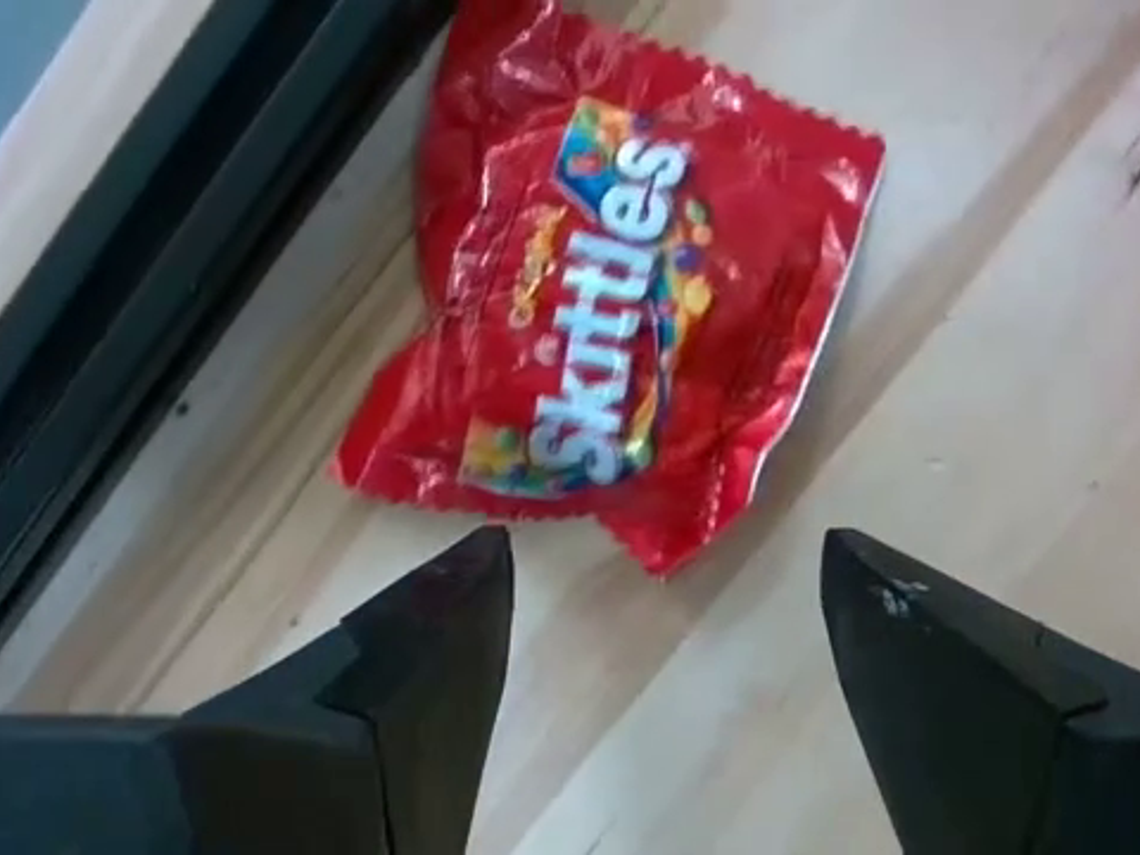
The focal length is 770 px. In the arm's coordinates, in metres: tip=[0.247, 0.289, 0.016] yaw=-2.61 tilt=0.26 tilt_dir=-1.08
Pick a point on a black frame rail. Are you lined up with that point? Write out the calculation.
Black frame rail: pixel (103, 333)
Going straight down, the gripper lands at: (667, 542)
Offset right in the picture: about -0.085 m
Offset up in the picture: about 0.034 m
Picture right, in the arm's axes = (cos(yaw), sin(yaw)) = (cos(-2.61), sin(-2.61)) = (-0.862, -0.507)
Picture up, in the arm's axes = (-sin(yaw), cos(yaw)) = (0.507, -0.862)
Move = offset right * picture right + offset up * picture up = -0.085 * (-0.862, -0.507) + 0.034 * (0.507, -0.862) = (0.091, 0.014) m
Target = tip + move = (0.247, 0.289) + (0.091, 0.014) = (0.338, 0.303) m
Length of the move = sqrt(0.091^2 + 0.014^2) = 0.092 m
Lined up (within 0.02 m)? 0.092 >= 0.02, so no
